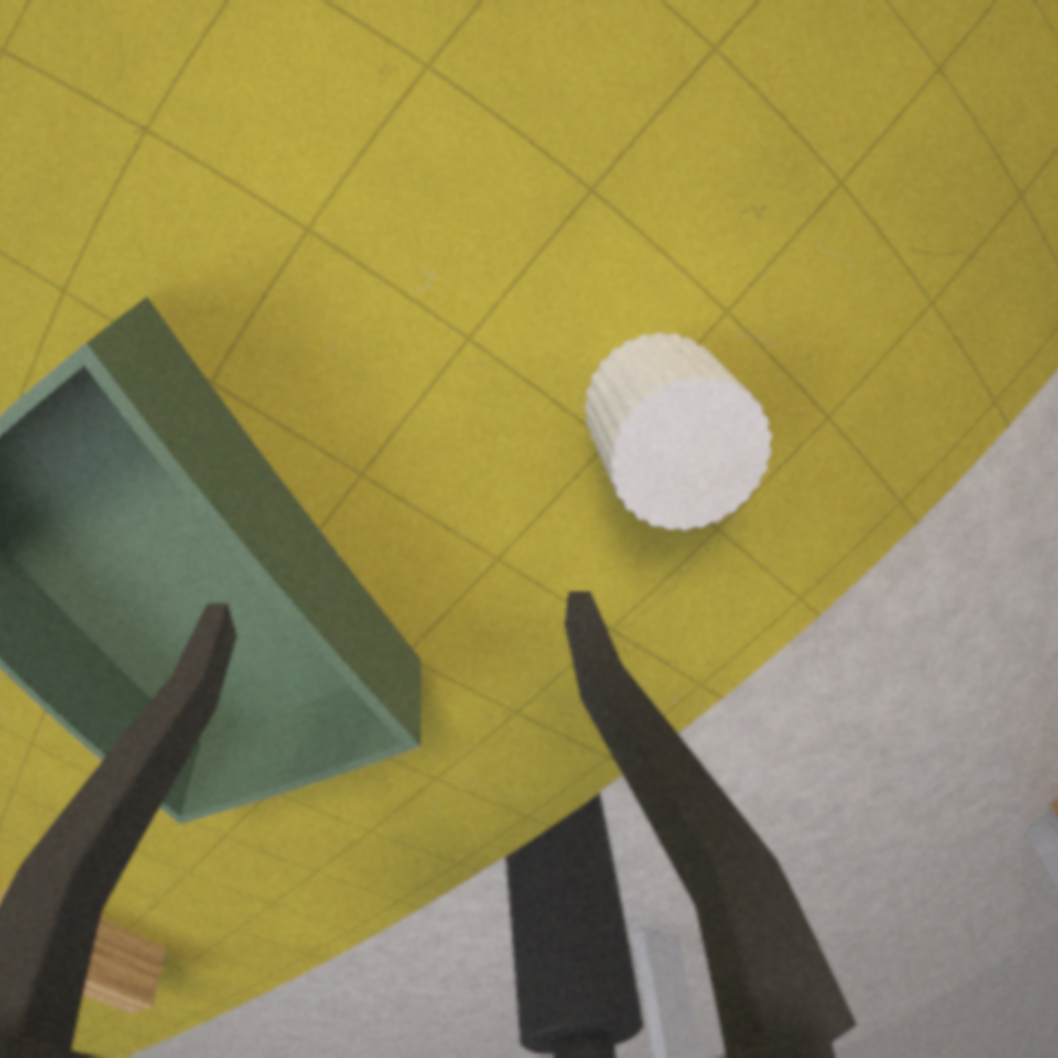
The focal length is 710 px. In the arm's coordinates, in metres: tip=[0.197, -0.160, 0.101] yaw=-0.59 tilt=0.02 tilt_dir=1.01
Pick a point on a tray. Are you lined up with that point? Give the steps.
Tray: pixel (139, 567)
Spot straight below the gripper: (405, 466)
Offset right in the image ≈ -0.081 m
Offset up in the image ≈ -0.028 m
Image right, in the arm's axes = (cos(yaw), sin(yaw)) = (cos(-0.59), sin(-0.59)) = (0.831, -0.556)
Image up, in the arm's axes = (-sin(yaw), cos(yaw)) = (0.556, 0.831)
Move = offset right × image right + offset up × image up = -0.081 × (0.831, -0.556) + (-0.028) × (0.556, 0.831) = (-0.083, 0.022) m
Target = tip + move = (0.197, -0.160) + (-0.083, 0.022) = (0.114, -0.138) m
Distance to move = √((-0.083)² + 0.022²) = 0.086 m
Lined up (within 0.02 m)? 0.086 ≥ 0.02, so no
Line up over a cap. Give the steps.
Cap: pixel (675, 430)
Spot straight below the gripper: (405, 466)
Offset right in the image ≈ 0.060 m
Offset up in the image ≈ 0.022 m
Image right, in the arm's axes = (cos(yaw), sin(yaw)) = (cos(-0.59), sin(-0.59)) = (0.831, -0.556)
Image up, in the arm's axes = (-sin(yaw), cos(yaw)) = (0.556, 0.831)
Move = offset right × image right + offset up × image up = 0.060 × (0.831, -0.556) + 0.022 × (0.556, 0.831) = (0.062, -0.015) m
Target = tip + move = (0.197, -0.160) + (0.062, -0.015) = (0.259, -0.175) m
Distance to move = √(0.062² + (-0.015)²) = 0.064 m
Lined up before moving (within 0.02 m)? 0.064 ≥ 0.02, so no
